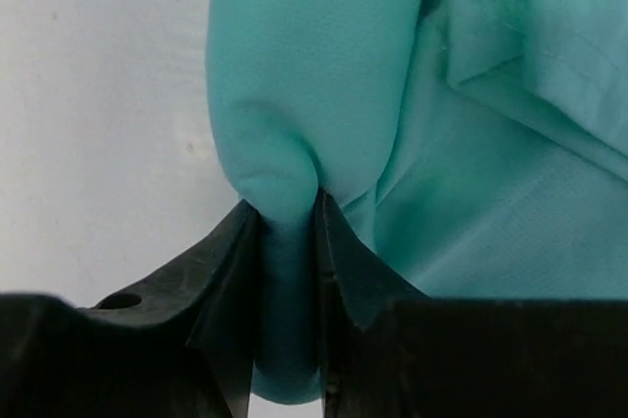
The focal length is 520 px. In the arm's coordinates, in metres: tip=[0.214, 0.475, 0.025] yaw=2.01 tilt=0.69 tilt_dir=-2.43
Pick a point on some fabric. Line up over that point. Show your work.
Fabric: pixel (466, 23)
Spot straight below the gripper: (297, 198)
Offset right in the image ≈ 0.046 m
Offset up in the image ≈ 0.051 m
Image right, in the arm's axes = (cos(yaw), sin(yaw)) = (cos(2.01), sin(2.01)) = (-0.425, 0.905)
Image up, in the arm's axes = (-sin(yaw), cos(yaw)) = (-0.905, -0.425)
Move = offset right · image right + offset up · image up = 0.046 · (-0.425, 0.905) + 0.051 · (-0.905, -0.425) = (-0.066, 0.020) m
Target = tip + move = (0.214, 0.475) + (-0.066, 0.020) = (0.148, 0.495) m
Length of the move = √((-0.066)² + 0.020²) = 0.069 m
Already lined up (within 0.02 m)? 0.069 ≥ 0.02, so no
